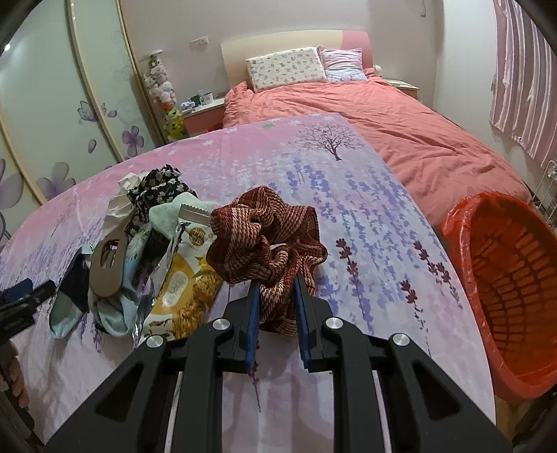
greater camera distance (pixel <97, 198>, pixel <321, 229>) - Pixel <97, 198>
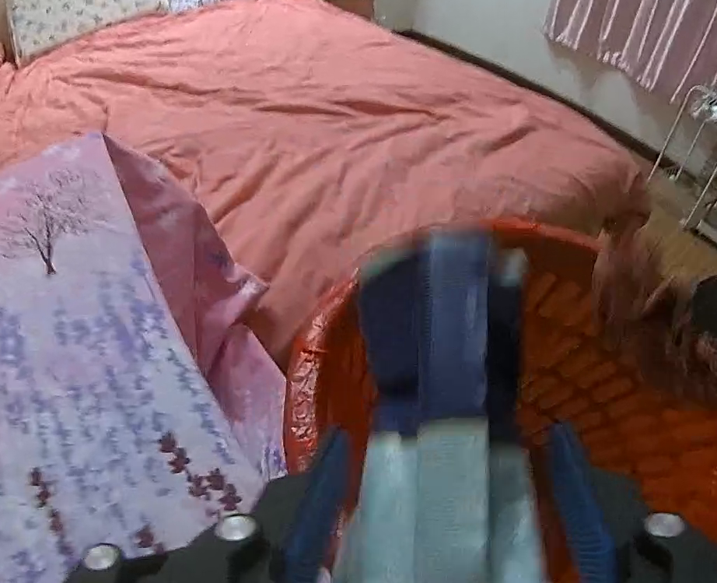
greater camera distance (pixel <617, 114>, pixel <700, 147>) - Pixel <617, 114>
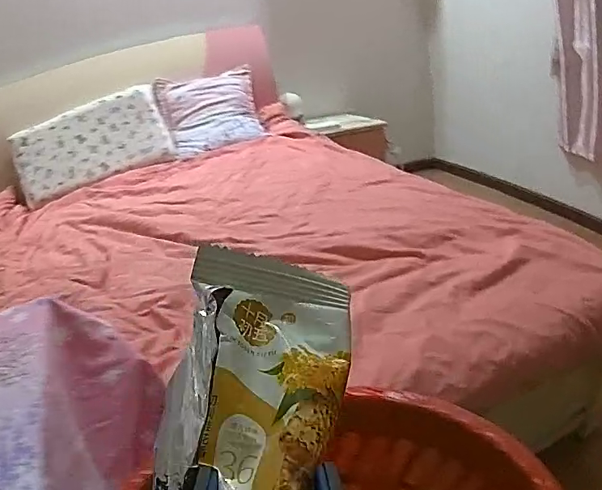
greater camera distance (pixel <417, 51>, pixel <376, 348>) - Pixel <417, 51>
